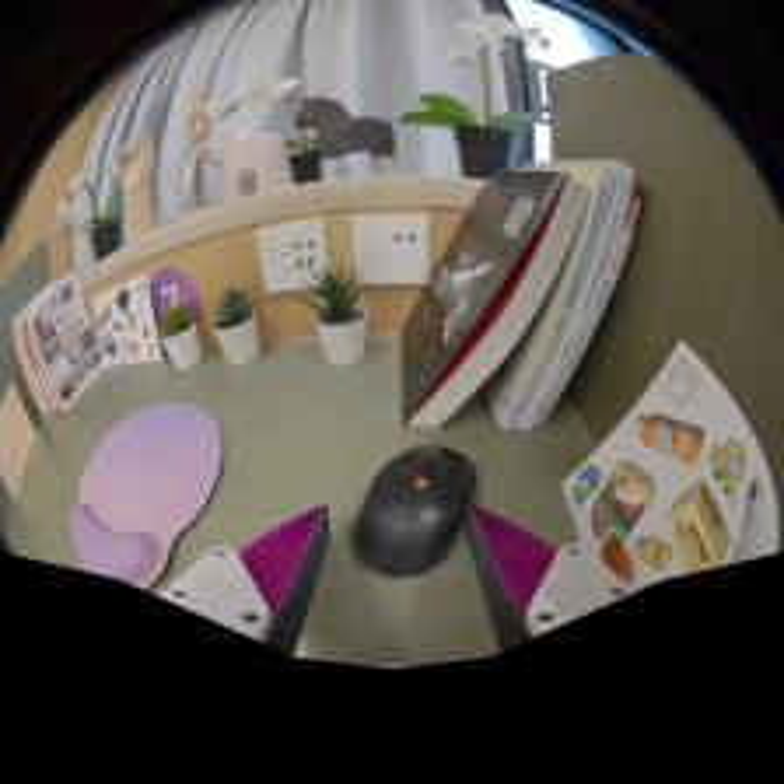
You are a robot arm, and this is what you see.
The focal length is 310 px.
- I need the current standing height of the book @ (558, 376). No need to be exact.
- About 7 inches.
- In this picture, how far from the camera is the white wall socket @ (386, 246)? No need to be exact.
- About 13 inches.
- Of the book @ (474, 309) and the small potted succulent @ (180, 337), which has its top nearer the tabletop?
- The small potted succulent.
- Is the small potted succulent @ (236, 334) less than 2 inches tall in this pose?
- No.
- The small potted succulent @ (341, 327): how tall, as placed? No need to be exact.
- About 4 inches.
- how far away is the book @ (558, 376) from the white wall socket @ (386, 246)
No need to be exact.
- About 9 inches.
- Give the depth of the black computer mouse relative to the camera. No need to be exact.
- About 6 inches.
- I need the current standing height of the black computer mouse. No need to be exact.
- About 2 inches.
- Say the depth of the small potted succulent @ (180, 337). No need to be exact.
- About 14 inches.
